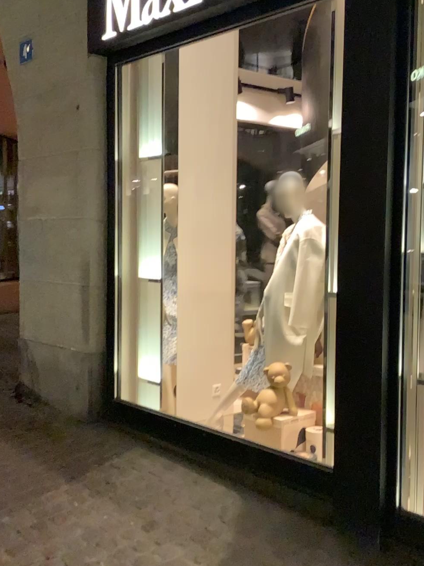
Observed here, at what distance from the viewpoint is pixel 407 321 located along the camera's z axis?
3022 mm

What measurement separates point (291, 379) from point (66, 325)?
149 centimetres

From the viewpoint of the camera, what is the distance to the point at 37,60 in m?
4.44

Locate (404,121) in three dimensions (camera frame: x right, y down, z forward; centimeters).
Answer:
(82, -69, 291)

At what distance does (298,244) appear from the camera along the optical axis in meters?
4.10

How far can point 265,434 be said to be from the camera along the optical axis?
396cm

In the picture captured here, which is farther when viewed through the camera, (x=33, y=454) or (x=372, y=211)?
(x=33, y=454)

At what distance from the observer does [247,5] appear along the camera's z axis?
11.2 ft

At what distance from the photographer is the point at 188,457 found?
391 centimetres

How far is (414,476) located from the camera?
312cm

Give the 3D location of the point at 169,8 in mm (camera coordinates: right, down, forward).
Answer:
(-230, -1481, 3689)

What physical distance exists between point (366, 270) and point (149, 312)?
2238 millimetres

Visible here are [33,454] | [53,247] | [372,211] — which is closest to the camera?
[372,211]

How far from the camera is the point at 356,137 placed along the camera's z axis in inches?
113

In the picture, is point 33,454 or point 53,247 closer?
point 33,454

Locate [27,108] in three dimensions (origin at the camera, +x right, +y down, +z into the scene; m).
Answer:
(-1.20, -1.13, 4.45)

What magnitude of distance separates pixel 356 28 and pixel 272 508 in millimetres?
2210

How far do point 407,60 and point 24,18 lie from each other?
2722mm

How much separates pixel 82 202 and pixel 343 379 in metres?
2.27

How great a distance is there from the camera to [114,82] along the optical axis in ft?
14.9

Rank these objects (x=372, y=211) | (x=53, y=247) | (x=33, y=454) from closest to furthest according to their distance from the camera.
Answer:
1. (x=372, y=211)
2. (x=33, y=454)
3. (x=53, y=247)

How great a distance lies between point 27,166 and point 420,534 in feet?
10.5

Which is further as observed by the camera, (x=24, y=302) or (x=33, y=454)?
(x=24, y=302)
